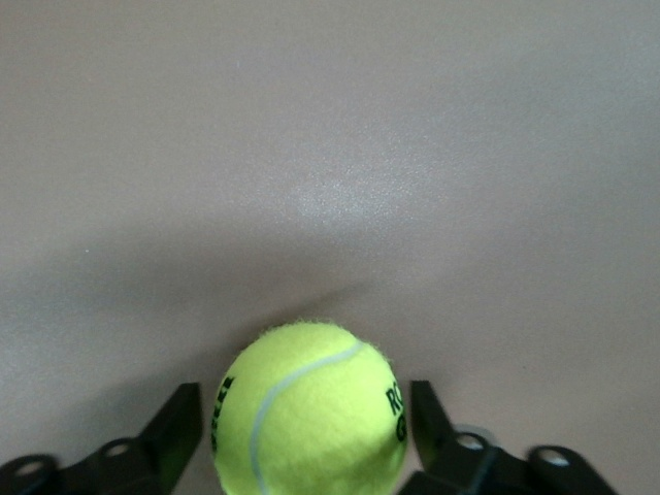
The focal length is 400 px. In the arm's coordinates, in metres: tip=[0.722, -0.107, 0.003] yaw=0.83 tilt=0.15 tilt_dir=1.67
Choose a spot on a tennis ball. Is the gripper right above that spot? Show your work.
Tennis ball: pixel (309, 408)
Where the gripper would land: (306, 394)
Gap right in the image ≈ -0.001 m
Gap up in the image ≈ 0.016 m, after correcting for the viewing angle (in raw pixels, the point is below the landing spot)
Image right, in the arm's axes = (cos(yaw), sin(yaw)) = (cos(0.83), sin(0.83)) = (0.675, 0.738)
Image up, in the arm's axes = (-sin(yaw), cos(yaw)) = (-0.738, 0.675)
Move = gap right × image right + gap up × image up = -0.001 × (0.675, 0.738) + 0.016 × (-0.738, 0.675) = (-0.012, 0.010) m
New position = tip + move = (0.722, -0.107) + (-0.012, 0.010) = (0.710, -0.097) m
Length of the move = √((-0.012)² + 0.010²) = 0.016 m
Lined up (within 0.02 m)? 0.016 < 0.02, so yes
